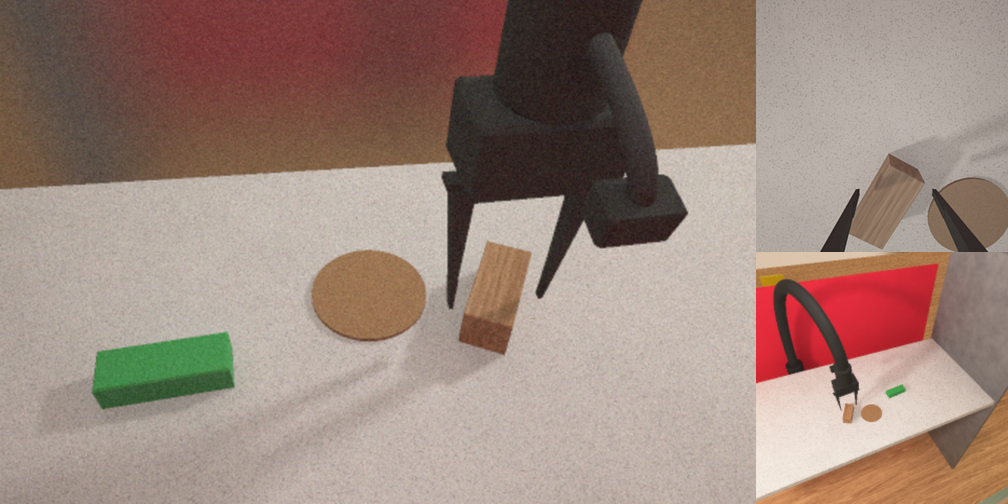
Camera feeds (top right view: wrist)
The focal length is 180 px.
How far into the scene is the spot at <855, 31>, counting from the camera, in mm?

184 millimeters

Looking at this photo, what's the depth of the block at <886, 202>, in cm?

16.9 centimeters

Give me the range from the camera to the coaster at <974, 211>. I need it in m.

0.207 meters

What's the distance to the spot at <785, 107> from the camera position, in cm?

19.4 centimeters

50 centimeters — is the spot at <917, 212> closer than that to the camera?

yes

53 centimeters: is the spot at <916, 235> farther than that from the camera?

no

